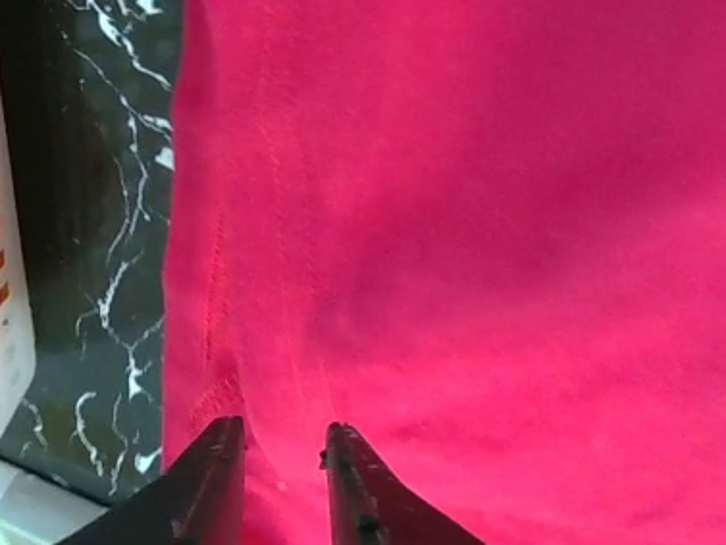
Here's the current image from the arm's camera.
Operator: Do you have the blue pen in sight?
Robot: no
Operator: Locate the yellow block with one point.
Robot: I'd need a view that shows the yellow block, and this one doesn't.
